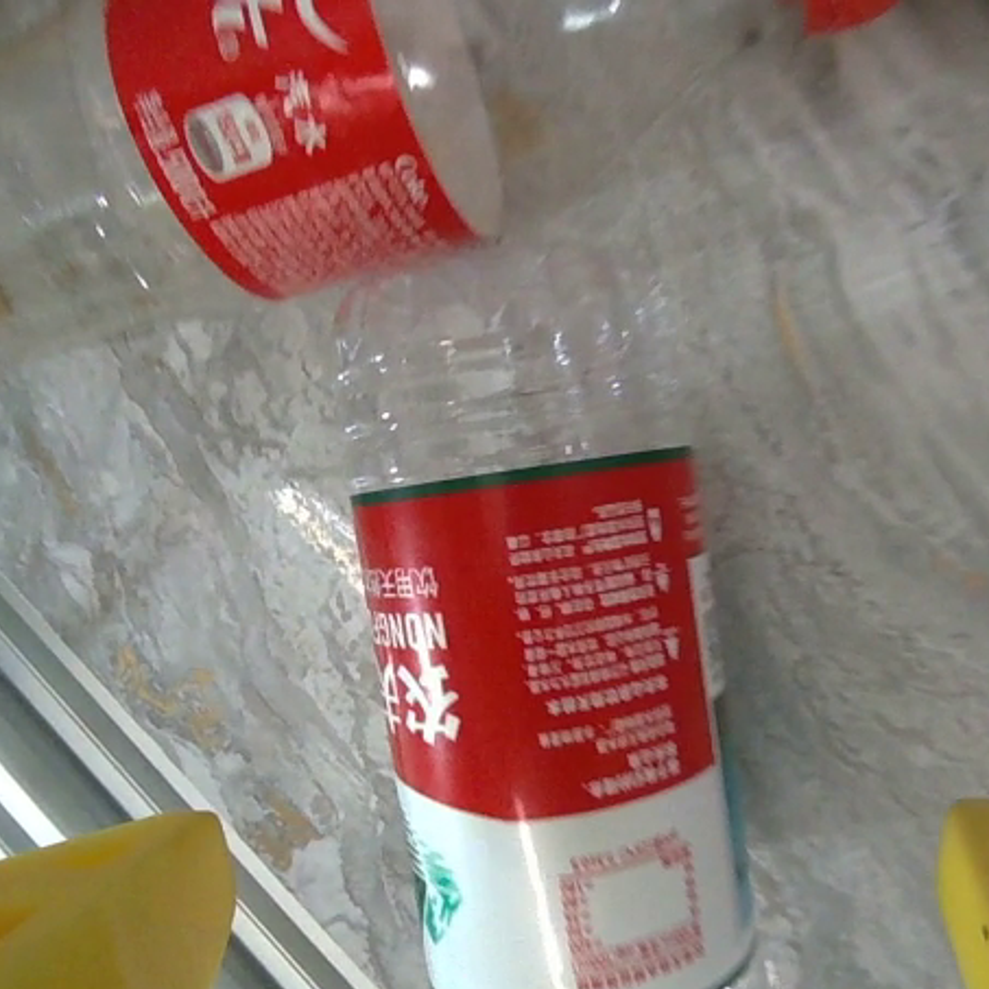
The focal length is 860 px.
**What's the left-right separation from the fingertips to the red label at (531, 590) in cm? Return JSON. Use signs: + is left.**
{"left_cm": 0.7}

**How far vertically does the red label at (531, 590) sit from the gripper's forward line, in the gripper's own frame in cm? Return JSON. Positive means up.**
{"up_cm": 0.8}

**Find the distance between the red label at (531, 590) and the camera. Answer in cm. Return JSON.**
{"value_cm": 12.8}

